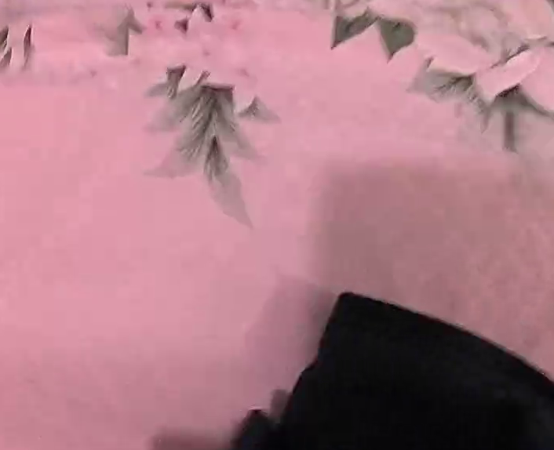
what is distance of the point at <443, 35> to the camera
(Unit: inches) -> The camera is 7.4 in from the point at <443, 35>.
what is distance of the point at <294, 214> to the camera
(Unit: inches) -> Close to 5.9 in.
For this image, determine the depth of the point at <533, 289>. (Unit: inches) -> The depth is 5.7 in.
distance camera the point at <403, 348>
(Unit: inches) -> It's about 5.0 in away.
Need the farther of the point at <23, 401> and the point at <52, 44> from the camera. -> Probably the point at <52, 44>.
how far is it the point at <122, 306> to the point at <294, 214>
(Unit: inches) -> Looks like 2.3 in.
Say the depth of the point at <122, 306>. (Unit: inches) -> It's 5.4 in away.
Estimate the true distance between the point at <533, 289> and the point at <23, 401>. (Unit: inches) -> approx 6.6 in
